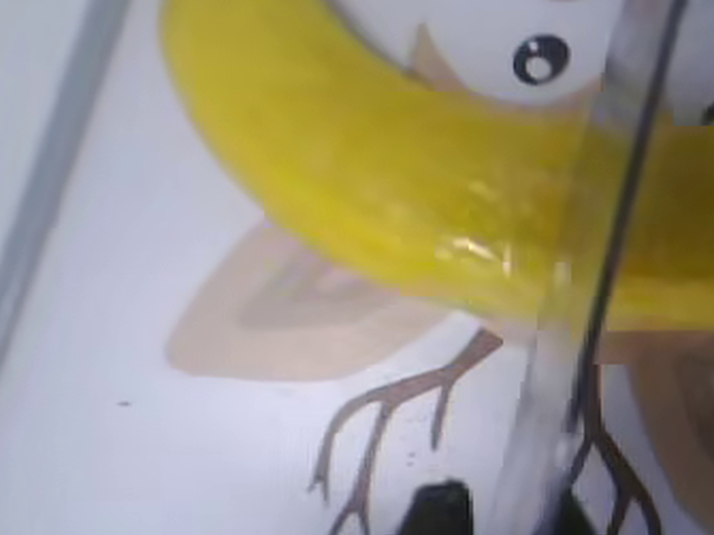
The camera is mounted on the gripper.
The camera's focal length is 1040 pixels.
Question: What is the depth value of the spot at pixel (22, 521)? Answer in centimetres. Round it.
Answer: That's 21 centimetres.

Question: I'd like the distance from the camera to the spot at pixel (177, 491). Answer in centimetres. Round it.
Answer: It's roughly 21 centimetres from the lens.

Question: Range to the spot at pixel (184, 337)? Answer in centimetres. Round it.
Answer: Roughly 21 centimetres from the viewpoint.

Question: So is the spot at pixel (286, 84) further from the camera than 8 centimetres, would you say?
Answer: yes

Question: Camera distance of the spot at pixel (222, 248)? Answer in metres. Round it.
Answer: Close to 0.21 metres.

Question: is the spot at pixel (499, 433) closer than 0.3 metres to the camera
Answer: yes

